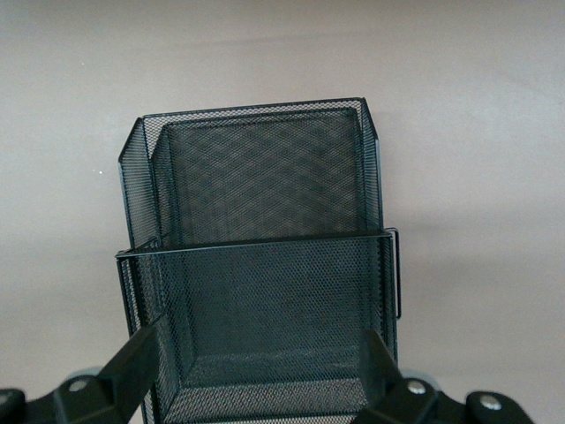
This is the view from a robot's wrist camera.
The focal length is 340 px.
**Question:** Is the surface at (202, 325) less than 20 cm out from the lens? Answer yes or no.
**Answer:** No

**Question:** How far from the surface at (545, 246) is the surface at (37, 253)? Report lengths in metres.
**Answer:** Roughly 0.685 m in a straight line.

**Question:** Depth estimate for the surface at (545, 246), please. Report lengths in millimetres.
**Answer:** Somewhere near 449 mm.

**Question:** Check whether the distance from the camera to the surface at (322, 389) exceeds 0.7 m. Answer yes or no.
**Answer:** No

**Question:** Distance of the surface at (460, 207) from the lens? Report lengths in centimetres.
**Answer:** Around 44.5 cm.

